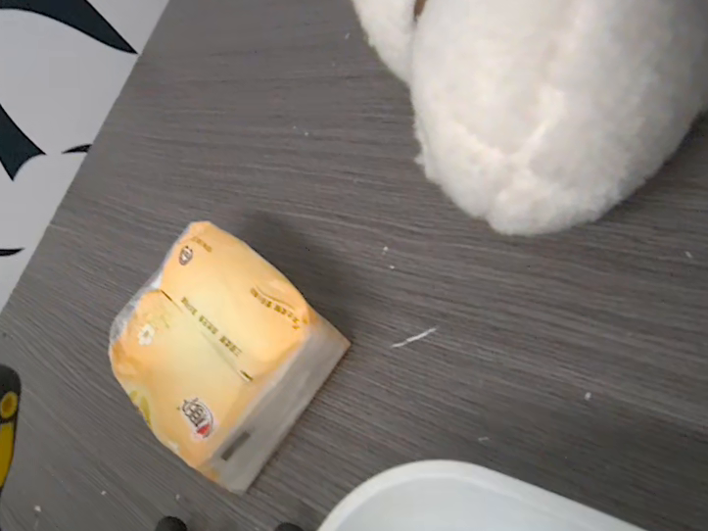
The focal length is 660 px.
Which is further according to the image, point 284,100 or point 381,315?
point 284,100

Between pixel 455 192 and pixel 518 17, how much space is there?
64 mm

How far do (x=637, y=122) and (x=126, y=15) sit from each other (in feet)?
2.007

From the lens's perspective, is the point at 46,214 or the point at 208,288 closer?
the point at 208,288

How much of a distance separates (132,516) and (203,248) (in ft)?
0.520

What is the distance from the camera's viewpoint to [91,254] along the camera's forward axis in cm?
54.6

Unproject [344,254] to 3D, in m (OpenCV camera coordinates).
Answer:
(-0.009, -0.004, 0.384)

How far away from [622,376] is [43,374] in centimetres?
42.5

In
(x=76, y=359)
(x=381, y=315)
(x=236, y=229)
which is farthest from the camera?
(x=76, y=359)

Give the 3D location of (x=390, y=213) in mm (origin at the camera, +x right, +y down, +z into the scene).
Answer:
(16, -25, 380)

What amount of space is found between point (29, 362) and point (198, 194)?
0.204 m

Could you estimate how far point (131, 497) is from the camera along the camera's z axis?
379mm

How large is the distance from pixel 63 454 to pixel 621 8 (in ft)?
1.330

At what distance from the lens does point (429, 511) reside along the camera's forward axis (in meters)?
0.228

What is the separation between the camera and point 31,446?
1.518 feet

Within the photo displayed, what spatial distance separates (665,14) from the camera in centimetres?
23.9

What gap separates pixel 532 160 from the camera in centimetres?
25.8

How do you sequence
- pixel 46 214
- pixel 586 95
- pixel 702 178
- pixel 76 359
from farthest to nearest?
pixel 46 214
pixel 76 359
pixel 702 178
pixel 586 95

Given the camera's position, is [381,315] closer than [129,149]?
Yes

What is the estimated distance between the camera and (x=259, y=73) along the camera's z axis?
525mm

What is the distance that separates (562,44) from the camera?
24.3cm

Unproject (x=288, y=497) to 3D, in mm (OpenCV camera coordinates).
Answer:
(-34, 110, 321)

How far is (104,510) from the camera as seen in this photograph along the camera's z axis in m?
0.385
